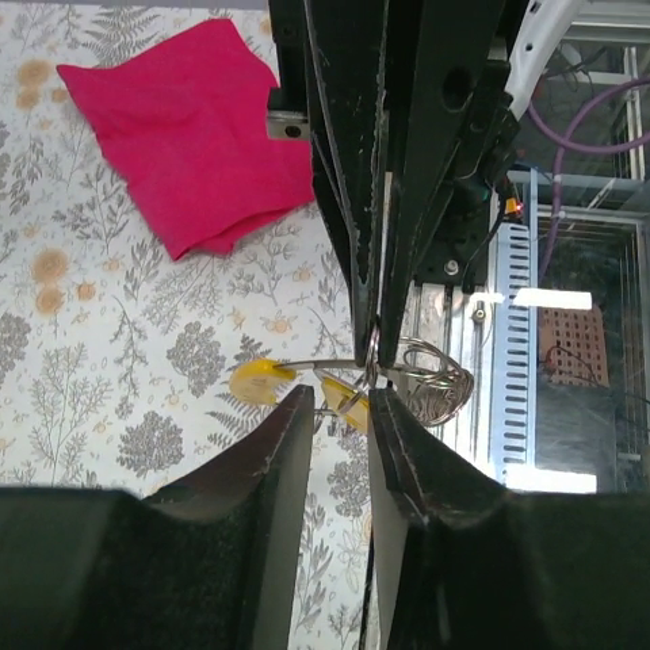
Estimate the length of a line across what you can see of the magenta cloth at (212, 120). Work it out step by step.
Physical size: about 19.0 cm
Opposite edges: (118, 173), (268, 90)
Size in pixels = sqrt((268 - 118)^2 + (173 - 90)^2) = 171 px
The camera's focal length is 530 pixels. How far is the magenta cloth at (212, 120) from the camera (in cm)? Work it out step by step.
Depth = focal length * physical size / size in pixels = 530 * 19.0 / 171 = 58.9 cm
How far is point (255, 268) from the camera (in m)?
0.536
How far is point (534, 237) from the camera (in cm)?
53.1
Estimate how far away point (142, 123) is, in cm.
57.7
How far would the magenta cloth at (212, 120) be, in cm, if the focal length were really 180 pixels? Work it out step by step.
Depth = focal length * physical size / size in pixels = 180 * 19.0 / 171 = 20.0 cm
